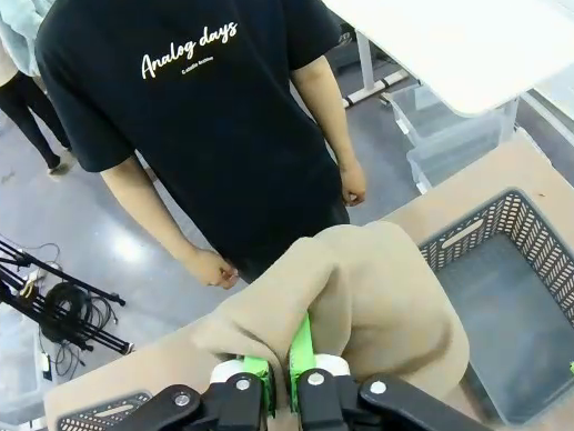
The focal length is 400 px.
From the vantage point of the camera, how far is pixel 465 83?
867 millimetres

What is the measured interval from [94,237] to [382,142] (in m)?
1.699

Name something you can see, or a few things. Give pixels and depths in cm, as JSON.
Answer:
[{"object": "black printed t-shirt", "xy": [200, 107], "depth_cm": 55.0}]

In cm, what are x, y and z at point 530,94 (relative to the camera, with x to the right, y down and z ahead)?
(129.5, -62.5, 178.8)

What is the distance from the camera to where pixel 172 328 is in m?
1.723

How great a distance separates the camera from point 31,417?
1654 mm

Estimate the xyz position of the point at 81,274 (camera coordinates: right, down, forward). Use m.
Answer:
(-1.162, 0.344, 2.059)

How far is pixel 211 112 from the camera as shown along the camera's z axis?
22.22 inches

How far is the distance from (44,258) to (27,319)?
52.8cm

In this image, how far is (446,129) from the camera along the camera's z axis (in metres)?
1.684

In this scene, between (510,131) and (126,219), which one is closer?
(510,131)

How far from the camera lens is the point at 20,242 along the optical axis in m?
2.387

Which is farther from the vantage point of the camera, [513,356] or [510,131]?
[510,131]

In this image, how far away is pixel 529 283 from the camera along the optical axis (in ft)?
1.929

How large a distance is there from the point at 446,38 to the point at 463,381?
0.869 m

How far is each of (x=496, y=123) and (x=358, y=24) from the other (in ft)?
3.179

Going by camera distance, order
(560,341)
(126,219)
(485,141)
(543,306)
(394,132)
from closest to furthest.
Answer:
(560,341)
(543,306)
(485,141)
(394,132)
(126,219)

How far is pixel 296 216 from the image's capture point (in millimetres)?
798
